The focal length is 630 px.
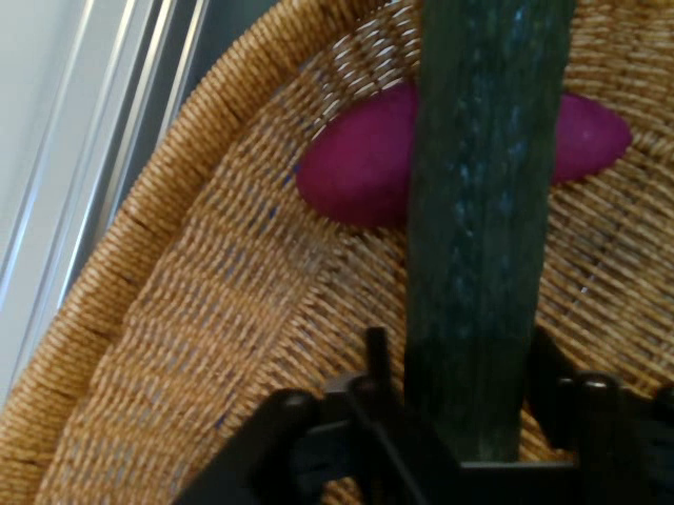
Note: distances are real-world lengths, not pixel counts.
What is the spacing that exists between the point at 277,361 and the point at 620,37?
0.172 m

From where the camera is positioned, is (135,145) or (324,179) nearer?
(324,179)

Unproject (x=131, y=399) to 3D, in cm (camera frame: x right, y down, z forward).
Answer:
(-7.8, 5.6, 24.2)

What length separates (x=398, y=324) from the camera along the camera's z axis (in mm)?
244

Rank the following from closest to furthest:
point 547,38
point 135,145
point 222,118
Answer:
1. point 547,38
2. point 222,118
3. point 135,145

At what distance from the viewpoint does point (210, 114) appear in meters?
0.212

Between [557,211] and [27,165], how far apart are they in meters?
0.286

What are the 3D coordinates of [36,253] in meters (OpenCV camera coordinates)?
(-0.161, 0.001, 0.344)

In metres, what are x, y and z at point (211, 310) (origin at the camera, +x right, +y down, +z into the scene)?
(-0.049, 0.023, 0.248)

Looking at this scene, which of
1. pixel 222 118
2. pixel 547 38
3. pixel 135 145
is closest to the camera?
pixel 547 38

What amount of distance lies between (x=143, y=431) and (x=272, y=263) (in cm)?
8.1

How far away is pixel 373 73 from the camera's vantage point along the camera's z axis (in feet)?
0.746

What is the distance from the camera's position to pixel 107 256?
216 mm

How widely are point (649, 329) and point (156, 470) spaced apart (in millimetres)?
189

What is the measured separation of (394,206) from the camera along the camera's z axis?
220 mm

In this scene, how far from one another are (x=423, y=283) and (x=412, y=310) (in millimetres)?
10

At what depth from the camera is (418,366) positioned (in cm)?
18.3

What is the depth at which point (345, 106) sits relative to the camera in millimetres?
232

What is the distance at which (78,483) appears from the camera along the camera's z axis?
23.7 centimetres

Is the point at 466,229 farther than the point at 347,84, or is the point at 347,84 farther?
the point at 347,84

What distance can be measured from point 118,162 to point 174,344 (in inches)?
5.61

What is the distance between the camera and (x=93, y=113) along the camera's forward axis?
1.153ft

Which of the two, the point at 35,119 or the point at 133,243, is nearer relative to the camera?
the point at 133,243
